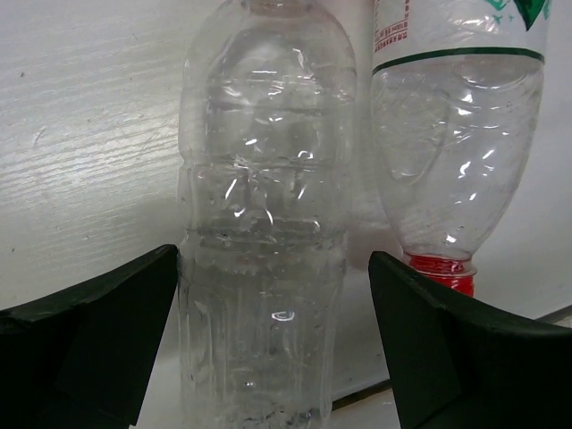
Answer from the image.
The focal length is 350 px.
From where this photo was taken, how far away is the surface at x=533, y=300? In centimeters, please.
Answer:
Around 20.8 cm
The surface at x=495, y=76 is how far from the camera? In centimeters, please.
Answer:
Around 11.8 cm
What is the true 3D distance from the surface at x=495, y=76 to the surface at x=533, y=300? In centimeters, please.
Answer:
Around 15.4 cm
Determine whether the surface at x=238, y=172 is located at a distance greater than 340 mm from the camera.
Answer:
No
